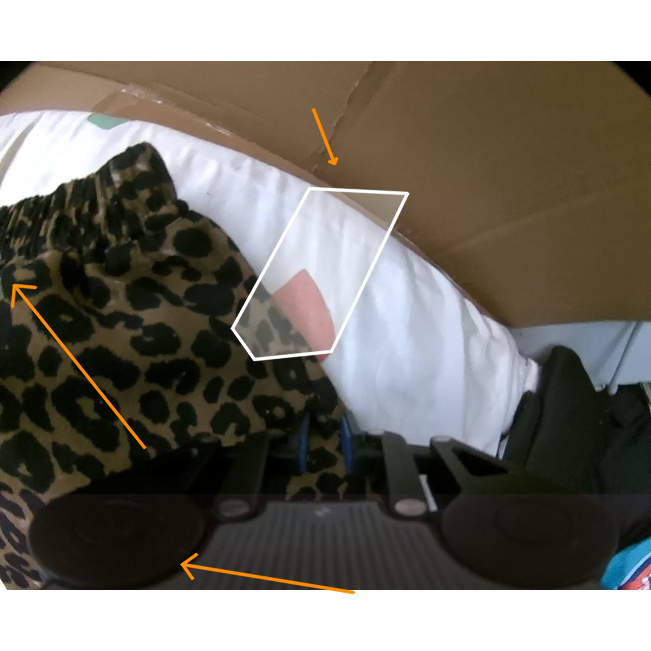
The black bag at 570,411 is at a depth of 21.9 cm.
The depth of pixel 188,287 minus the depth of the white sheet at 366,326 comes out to -6.1 cm.
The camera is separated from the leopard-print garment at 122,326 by 11.4 cm.
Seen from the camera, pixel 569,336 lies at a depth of 22.2 cm.
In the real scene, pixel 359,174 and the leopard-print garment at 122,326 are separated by 17.6 cm, point to point.
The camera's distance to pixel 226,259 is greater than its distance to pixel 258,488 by 7.1 cm.
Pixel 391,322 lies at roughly 19.5 cm from the camera.
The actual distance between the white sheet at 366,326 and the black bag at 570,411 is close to 23.2 cm.
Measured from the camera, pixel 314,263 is 17.9 cm away.
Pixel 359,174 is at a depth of 18.5 cm.
